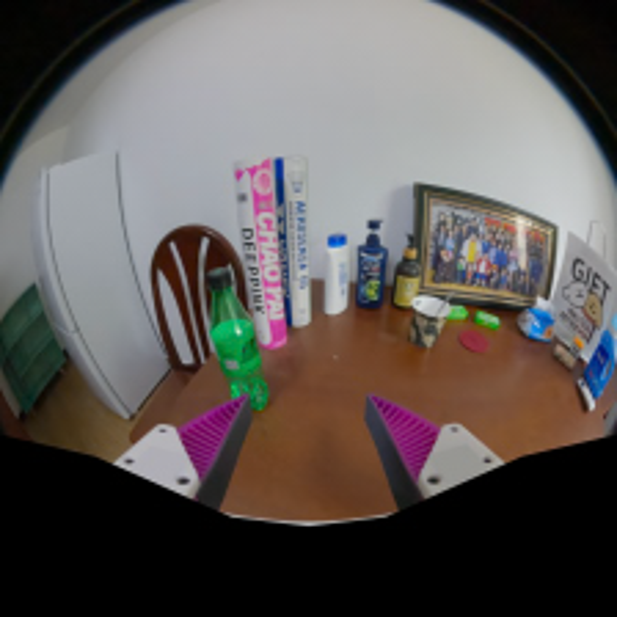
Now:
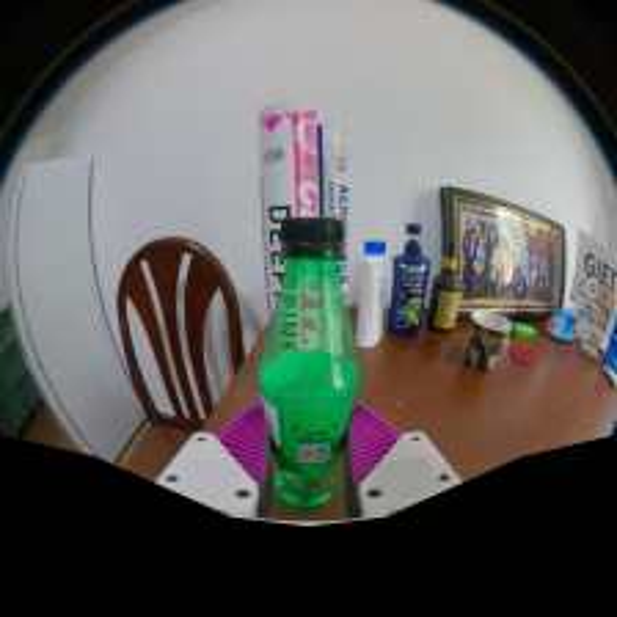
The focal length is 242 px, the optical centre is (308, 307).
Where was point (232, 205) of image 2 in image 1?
hidden
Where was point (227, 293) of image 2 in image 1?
[235, 268]
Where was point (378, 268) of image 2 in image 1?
[338, 256]
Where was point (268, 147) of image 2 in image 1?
[238, 191]
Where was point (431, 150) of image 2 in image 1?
[409, 148]
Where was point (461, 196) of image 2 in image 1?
[431, 193]
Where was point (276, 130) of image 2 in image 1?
[241, 181]
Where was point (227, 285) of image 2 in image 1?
[235, 261]
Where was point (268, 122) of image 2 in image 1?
[236, 174]
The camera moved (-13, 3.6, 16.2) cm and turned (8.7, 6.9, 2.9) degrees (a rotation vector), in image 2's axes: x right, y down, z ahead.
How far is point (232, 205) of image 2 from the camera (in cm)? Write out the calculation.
Match in image 1: hidden, so can't triangulate
Estimated depth ≈ 60.8 cm
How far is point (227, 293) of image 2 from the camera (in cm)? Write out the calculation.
Match in image 1: (235, 268)
Lens distortion: small
Without the rotation = (235, 268) rotated by (-8.7, -6.9, -2.9) degrees = (202, 309)
Disparity in x = 202 - 227 = -25 px
Pixels from centre = 202 - 308 = -106 px
Depth = (focal length · move right - pixels from centre · move ahead) / disparity = (242 · (-13) - (-106) · 16.2) / (-25) = (-3146 - (-1717.2)) / (-25) = -1428.8 / (-25) = 57.2 cm
